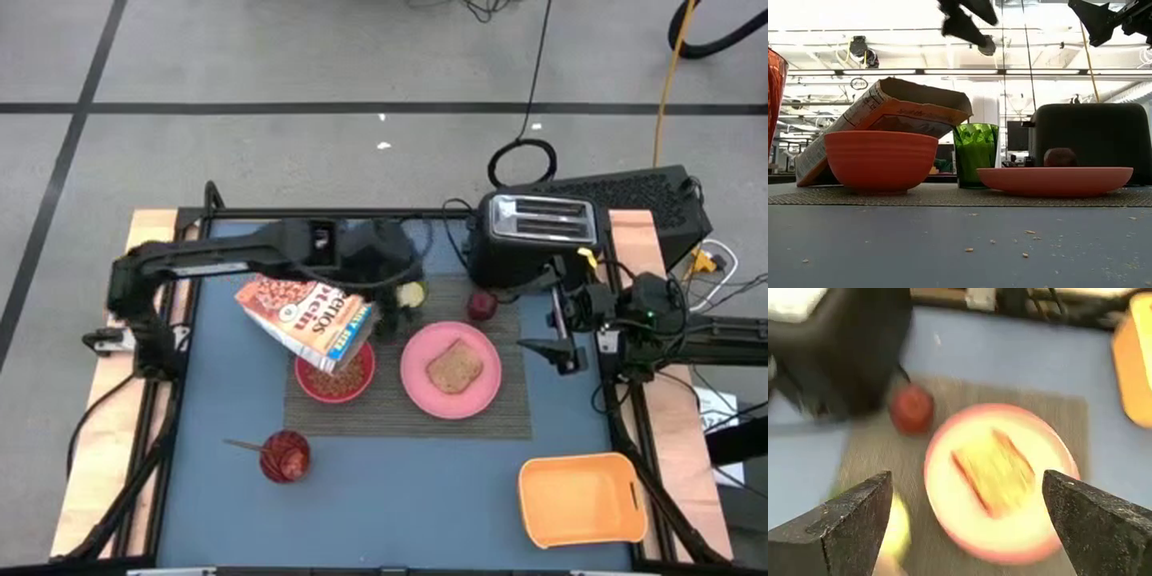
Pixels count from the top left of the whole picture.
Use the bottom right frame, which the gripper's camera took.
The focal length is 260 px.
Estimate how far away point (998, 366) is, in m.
0.424
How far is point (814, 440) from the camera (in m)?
0.373
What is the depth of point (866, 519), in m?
0.079
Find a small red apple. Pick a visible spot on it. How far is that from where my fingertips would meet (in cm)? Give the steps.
Where the fingertips would meet: at (974, 479), depth ~ 11.0 cm
Small red apple: at (912, 409), depth ~ 32.4 cm
Ahead = object depth - fingertip depth = 32.4 - 11.0 = 21.4 cm
Right of the fingertips ~ -5.7 cm
Down from the fingertips ~ -5.0 cm
Distance = sqrt(ahead**2 + right**2 + down**2) = sqrt(21.4**2 + (-5.7)**2 + (-5.0)**2) = 22.7 cm
